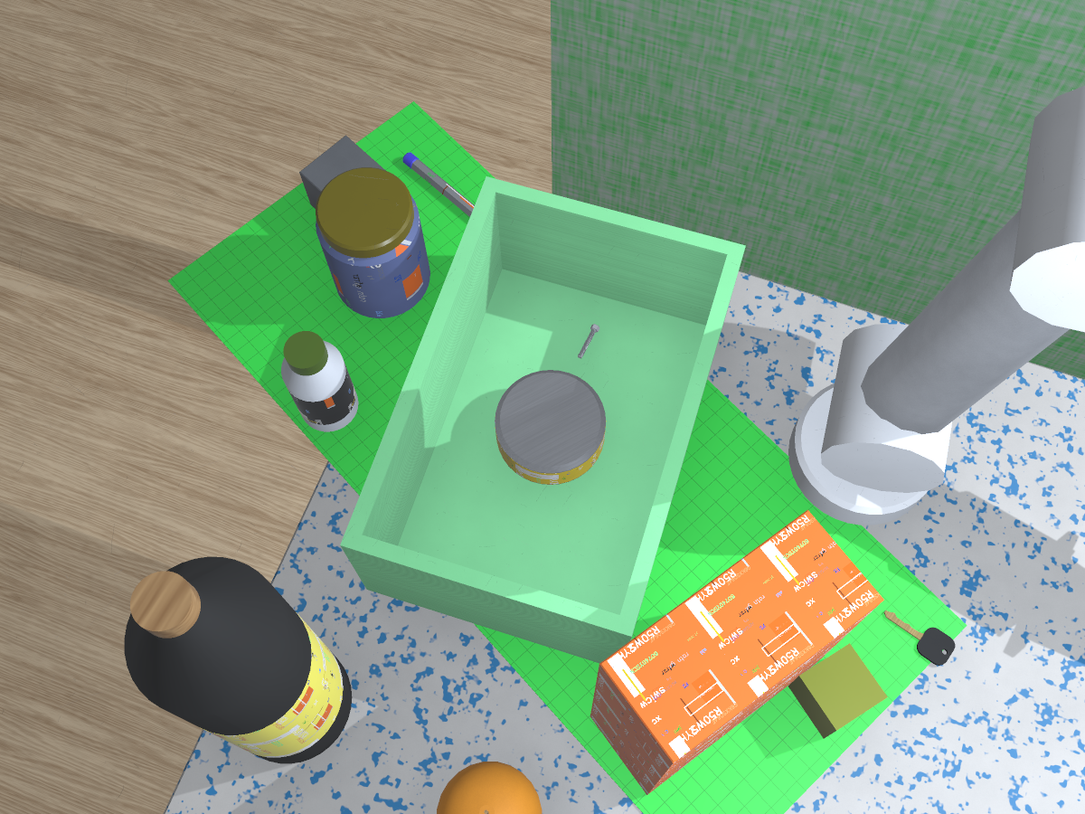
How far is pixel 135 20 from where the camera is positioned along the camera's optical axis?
2235 millimetres

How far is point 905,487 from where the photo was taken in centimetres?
84.6

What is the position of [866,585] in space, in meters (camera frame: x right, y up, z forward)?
(0.186, -0.103, 0.688)

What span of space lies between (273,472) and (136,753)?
18.02 inches

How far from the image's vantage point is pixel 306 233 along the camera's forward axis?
3.347ft

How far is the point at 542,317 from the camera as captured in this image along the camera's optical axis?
3.227ft

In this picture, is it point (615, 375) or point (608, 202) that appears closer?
point (615, 375)

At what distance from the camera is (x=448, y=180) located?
103.9 cm

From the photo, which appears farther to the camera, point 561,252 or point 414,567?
point 561,252

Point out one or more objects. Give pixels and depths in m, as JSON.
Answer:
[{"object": "bolt", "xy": [593, 330], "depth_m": 0.973}, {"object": "pencil", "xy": [438, 183], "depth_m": 1.026}]

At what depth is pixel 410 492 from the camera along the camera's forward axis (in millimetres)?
903

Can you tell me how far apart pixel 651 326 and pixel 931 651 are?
330mm

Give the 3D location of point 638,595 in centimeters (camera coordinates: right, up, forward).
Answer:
(6.2, -12.2, 77.5)

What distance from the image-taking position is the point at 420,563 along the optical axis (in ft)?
2.58

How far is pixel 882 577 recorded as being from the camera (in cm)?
90.0

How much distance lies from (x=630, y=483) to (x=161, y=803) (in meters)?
1.10

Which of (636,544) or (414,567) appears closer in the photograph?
(414,567)

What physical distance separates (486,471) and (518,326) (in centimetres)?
12.8
